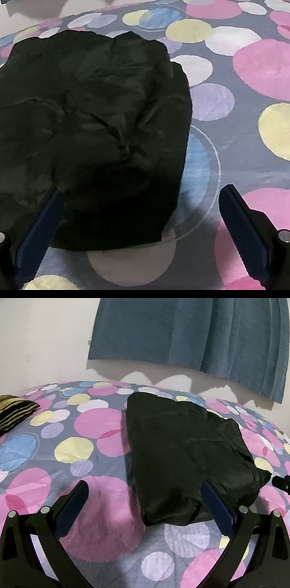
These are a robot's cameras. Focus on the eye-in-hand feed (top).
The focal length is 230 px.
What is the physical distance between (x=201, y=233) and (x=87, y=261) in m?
0.11

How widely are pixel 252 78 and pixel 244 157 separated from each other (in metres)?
0.16

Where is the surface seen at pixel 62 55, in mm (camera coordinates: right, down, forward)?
(-101, -109, 251)

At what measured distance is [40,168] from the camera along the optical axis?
145 mm

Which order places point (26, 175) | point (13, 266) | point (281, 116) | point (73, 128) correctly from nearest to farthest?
1. point (13, 266)
2. point (26, 175)
3. point (73, 128)
4. point (281, 116)

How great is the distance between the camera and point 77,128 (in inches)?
7.05

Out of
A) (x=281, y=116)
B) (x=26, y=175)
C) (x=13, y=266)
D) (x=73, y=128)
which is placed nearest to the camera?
(x=13, y=266)

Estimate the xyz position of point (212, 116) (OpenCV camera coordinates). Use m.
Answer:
(0.088, -0.036, 0.286)

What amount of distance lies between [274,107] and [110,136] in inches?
9.13

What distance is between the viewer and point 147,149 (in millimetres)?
186

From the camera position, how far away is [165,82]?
0.787 feet

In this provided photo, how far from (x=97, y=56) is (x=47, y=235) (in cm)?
20.2

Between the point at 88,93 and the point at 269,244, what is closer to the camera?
the point at 269,244

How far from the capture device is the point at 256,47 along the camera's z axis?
375 mm

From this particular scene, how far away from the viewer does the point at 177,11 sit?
1.730ft

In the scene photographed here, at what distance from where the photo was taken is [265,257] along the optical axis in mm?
66

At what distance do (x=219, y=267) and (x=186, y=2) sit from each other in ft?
2.14

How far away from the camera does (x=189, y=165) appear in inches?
9.56

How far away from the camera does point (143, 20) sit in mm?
528

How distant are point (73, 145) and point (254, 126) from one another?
21.6 cm

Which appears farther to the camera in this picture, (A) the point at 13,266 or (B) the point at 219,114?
(B) the point at 219,114

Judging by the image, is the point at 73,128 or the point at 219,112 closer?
the point at 73,128

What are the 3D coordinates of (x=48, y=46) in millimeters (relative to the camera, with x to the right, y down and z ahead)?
(-135, -135, 275)
